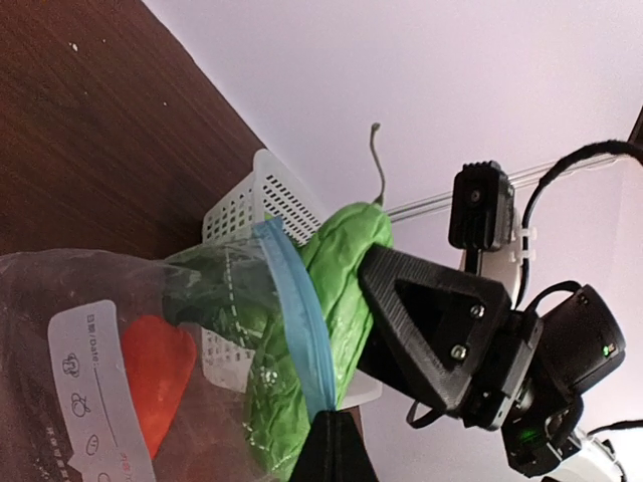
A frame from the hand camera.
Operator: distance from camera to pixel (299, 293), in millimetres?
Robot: 107 mm
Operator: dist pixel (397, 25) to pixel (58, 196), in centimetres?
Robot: 52.1 cm
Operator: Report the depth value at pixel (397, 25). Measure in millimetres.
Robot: 458 mm
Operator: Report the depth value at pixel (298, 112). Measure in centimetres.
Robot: 59.5 cm
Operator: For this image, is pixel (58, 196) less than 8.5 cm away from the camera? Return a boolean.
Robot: False
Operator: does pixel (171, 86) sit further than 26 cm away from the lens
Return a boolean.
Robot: True
